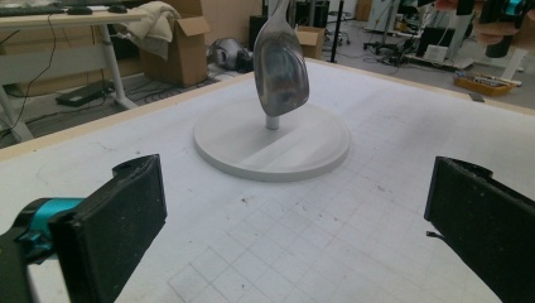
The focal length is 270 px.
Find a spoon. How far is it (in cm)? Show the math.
Position in the image: (282, 76)
Opposite edges: (253, 64), (301, 53)
Size in pixels = sqrt((301 - 253)^2 + (64 - 53)^2) = 49 px
Physical size: about 5.2 cm
Depth = focal length * physical size / size in pixels = 270 * 5.2 / 49 = 28.7 cm
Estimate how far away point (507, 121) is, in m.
0.452
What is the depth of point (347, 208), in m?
0.265
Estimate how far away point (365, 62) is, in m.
3.177
